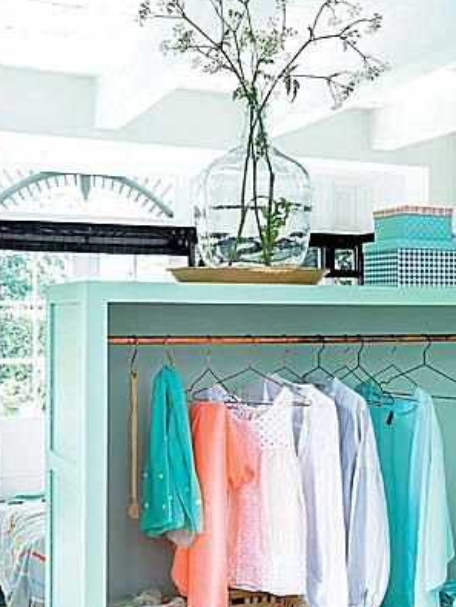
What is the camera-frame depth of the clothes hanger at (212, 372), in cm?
307.0
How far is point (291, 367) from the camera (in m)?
3.197
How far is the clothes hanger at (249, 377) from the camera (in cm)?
310.7
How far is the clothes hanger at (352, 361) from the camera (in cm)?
329.3
